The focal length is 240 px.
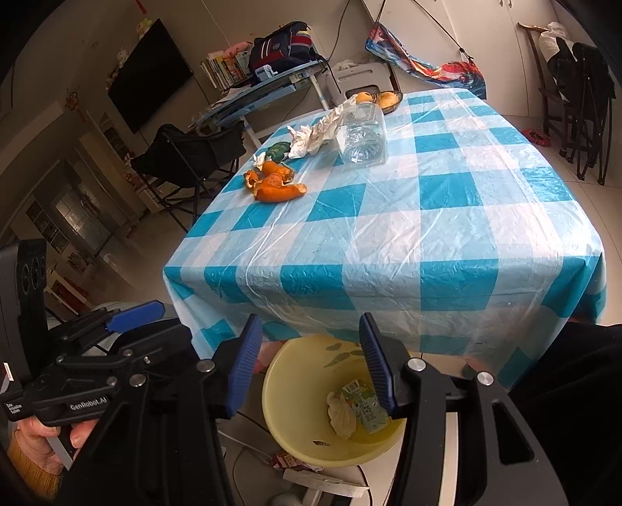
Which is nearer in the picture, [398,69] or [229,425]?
[229,425]

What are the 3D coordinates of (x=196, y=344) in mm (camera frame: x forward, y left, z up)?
(317, 172, -126)

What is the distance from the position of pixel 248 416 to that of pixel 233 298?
449 mm

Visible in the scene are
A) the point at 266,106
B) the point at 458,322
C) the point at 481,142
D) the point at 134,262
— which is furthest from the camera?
the point at 134,262

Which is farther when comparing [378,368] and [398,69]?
[398,69]

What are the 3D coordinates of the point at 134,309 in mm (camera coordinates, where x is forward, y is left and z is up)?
(167, 156, -43)

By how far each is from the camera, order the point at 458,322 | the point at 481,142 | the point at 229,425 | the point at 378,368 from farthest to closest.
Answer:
the point at 229,425
the point at 481,142
the point at 458,322
the point at 378,368

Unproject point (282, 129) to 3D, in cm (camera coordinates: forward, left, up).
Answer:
(53.9, 7.1, 33.6)

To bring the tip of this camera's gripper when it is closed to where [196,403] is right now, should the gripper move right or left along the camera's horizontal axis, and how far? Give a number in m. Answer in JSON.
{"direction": "left", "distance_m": 0.035}

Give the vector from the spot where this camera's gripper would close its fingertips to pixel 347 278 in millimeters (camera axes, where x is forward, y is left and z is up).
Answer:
(38, -25, 24)

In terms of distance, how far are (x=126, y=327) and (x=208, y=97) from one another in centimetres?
201.0

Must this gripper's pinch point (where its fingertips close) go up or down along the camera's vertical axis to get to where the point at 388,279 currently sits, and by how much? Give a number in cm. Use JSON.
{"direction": "up", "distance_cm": 2.4}

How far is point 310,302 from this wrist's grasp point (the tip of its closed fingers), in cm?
7.5

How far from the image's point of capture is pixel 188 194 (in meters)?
1.862

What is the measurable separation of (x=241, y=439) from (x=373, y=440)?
32.0 centimetres

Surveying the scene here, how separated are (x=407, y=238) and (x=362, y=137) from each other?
13.9 centimetres

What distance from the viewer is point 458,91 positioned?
331mm

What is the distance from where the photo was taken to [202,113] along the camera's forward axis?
1.110 m

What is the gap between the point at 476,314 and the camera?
0.150 meters

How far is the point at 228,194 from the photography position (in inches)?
14.80

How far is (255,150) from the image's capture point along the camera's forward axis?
1553mm

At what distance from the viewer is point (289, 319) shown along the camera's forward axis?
0.256m

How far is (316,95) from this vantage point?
1.268 meters

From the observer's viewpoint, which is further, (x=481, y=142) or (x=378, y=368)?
(x=481, y=142)

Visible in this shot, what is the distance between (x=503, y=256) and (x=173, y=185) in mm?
2332

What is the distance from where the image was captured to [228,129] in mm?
1042

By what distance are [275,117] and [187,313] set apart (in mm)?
1606
